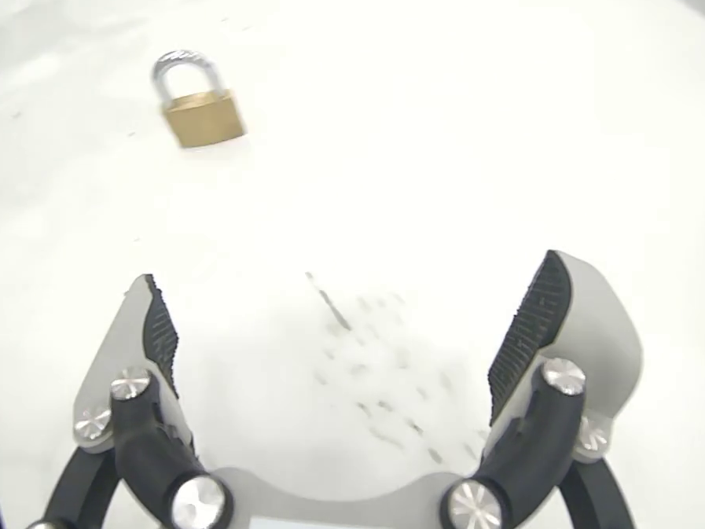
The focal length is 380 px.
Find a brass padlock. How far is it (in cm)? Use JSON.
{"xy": [200, 119], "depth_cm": 23.4}
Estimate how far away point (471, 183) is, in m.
0.223
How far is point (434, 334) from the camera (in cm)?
18.7
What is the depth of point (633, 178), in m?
0.218
